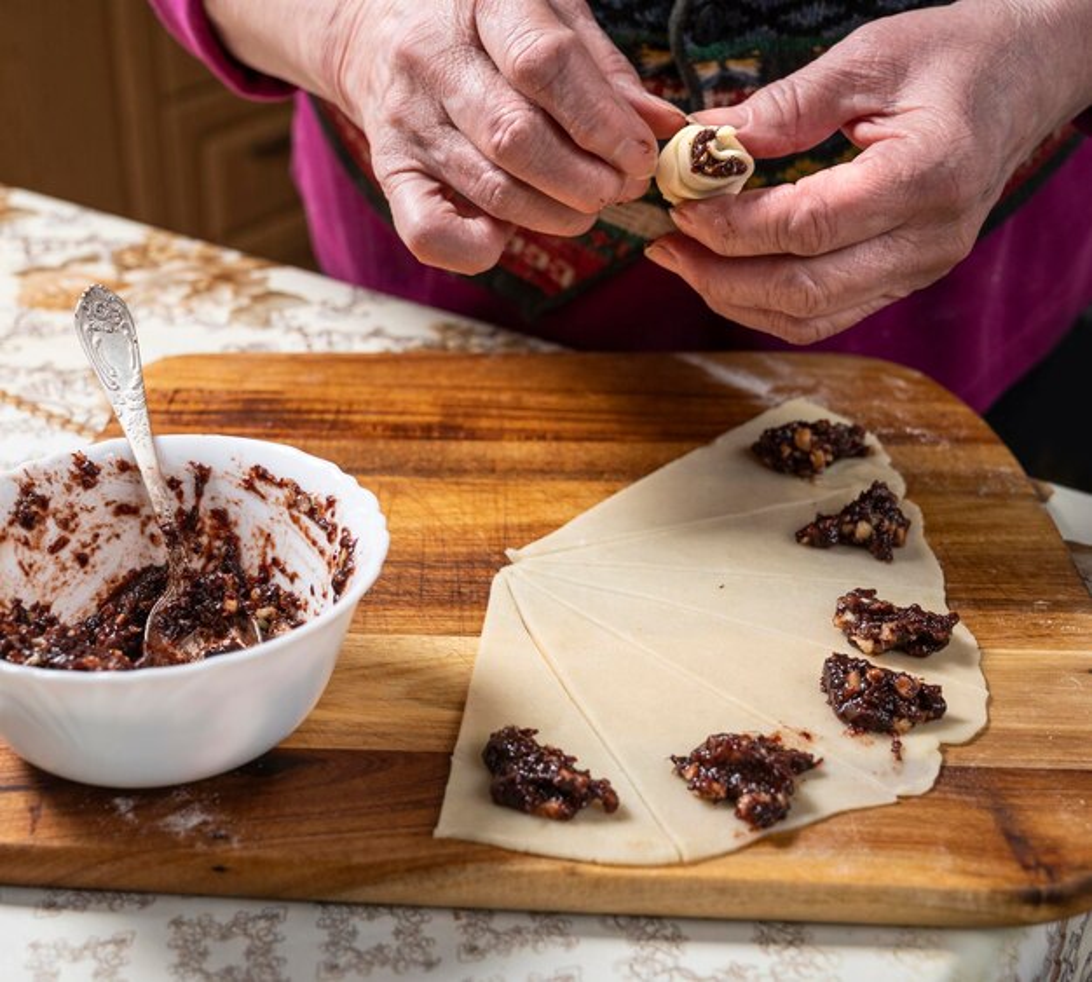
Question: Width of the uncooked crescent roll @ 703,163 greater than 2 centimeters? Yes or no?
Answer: Yes

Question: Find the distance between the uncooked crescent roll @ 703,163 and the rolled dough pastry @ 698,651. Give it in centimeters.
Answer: About 21.3 centimeters

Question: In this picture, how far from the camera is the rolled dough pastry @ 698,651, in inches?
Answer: About 33.8 inches

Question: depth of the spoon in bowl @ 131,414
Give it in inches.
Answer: About 33.5 inches

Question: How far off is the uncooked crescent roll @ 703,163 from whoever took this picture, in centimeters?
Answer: About 88.5 centimeters

